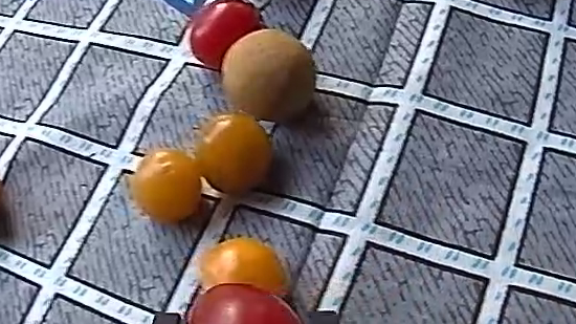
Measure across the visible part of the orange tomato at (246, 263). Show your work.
True size ≈ 2.1 cm
Edge pixels: (199, 259), (285, 268)
Size in the image = √((285 − 199)² + (268 − 259)²) = 86 px
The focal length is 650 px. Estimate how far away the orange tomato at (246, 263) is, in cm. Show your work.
Depth = focal length × true size / size in the image = 650 × 2.1 / 86 = 15.9 cm
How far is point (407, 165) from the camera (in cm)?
17.4
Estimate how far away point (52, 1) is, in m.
0.243
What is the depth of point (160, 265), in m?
0.178
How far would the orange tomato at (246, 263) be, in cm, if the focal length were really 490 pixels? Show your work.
Depth = focal length × true size / size in the image = 490 × 2.1 / 86 = 12.0 cm
